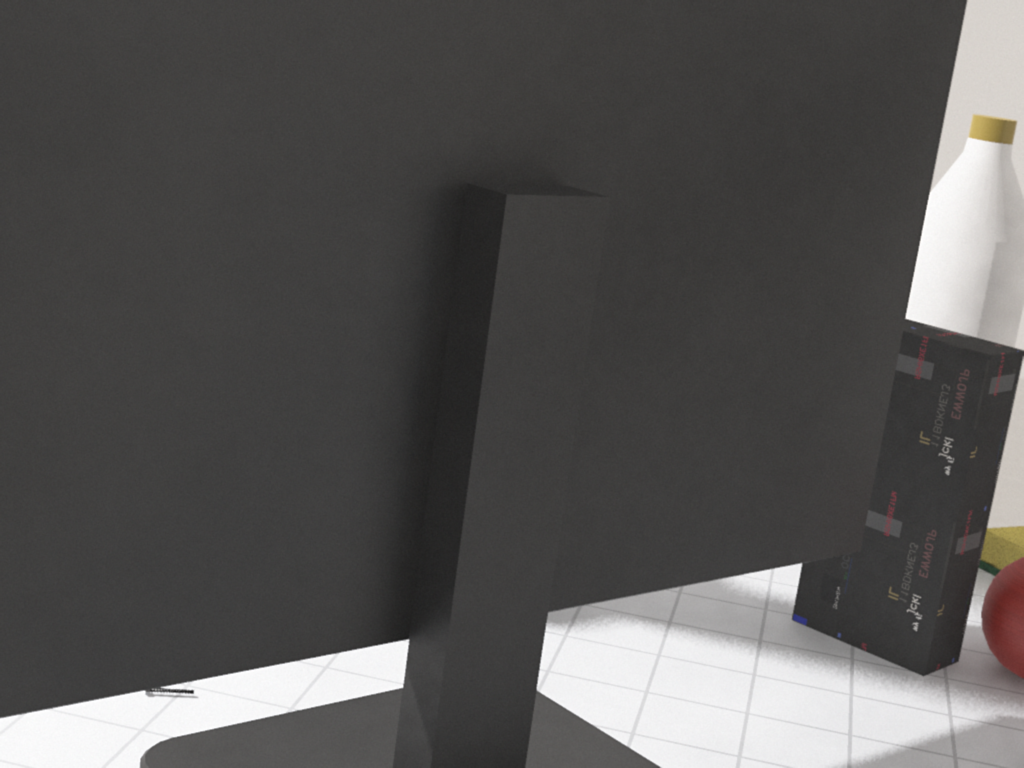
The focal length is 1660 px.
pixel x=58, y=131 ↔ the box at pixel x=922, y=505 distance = 0.585 metres
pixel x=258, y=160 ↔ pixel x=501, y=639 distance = 0.235 metres
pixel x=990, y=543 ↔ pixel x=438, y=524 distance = 0.608 metres
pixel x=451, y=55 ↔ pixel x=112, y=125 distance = 0.144 metres
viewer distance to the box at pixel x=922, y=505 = 0.958 metres
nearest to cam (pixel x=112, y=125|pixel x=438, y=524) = pixel x=112, y=125
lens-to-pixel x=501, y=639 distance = 0.706 metres
